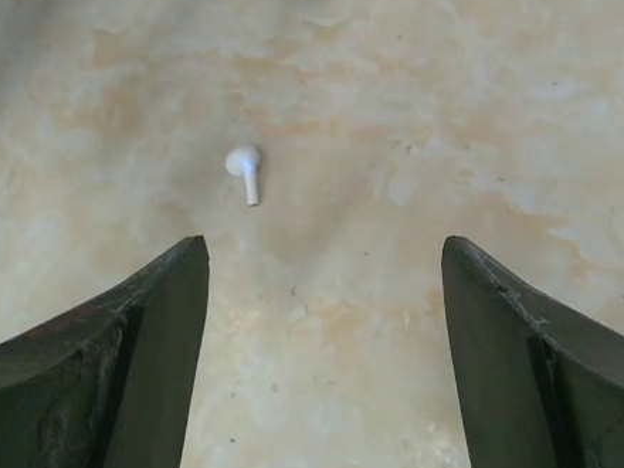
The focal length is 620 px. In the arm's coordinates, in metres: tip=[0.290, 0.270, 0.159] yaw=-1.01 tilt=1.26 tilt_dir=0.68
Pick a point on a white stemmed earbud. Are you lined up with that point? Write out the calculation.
White stemmed earbud: pixel (243, 159)
Going straight down, the gripper lands at: (441, 318)
Gap right in the picture ≈ -0.095 m
Gap up in the picture ≈ 0.082 m
Picture right, in the arm's axes = (cos(yaw), sin(yaw)) = (cos(-1.01), sin(-1.01)) = (0.532, -0.847)
Picture up, in the arm's axes = (-sin(yaw), cos(yaw)) = (0.847, 0.532)
Move = gap right * picture right + gap up * picture up = -0.095 * (0.532, -0.847) + 0.082 * (0.847, 0.532) = (0.019, 0.124) m
Goal = tip + move = (0.290, 0.270) + (0.019, 0.124) = (0.309, 0.394) m
Distance to move = sqrt(0.019^2 + 0.124^2) = 0.125 m
Lined up (within 0.02 m)? 0.125 >= 0.02, so no
